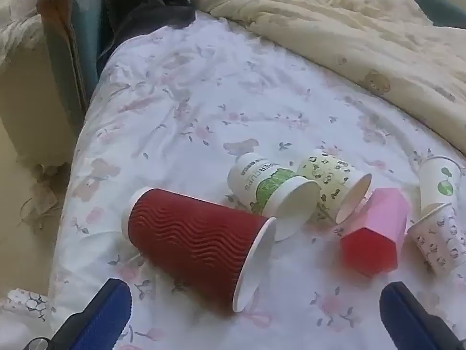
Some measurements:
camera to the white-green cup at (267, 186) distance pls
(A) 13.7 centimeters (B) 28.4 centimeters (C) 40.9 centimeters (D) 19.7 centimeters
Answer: B
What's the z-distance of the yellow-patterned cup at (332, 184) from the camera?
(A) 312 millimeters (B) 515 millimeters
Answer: A
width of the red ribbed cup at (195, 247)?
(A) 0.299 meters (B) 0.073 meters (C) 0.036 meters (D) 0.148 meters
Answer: B
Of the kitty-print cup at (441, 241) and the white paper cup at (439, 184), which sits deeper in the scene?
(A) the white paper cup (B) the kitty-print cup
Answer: A
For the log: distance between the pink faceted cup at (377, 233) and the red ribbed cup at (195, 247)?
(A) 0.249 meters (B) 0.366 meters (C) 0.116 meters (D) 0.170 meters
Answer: D
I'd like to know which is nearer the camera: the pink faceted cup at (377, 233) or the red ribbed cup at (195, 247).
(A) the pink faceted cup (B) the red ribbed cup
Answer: B
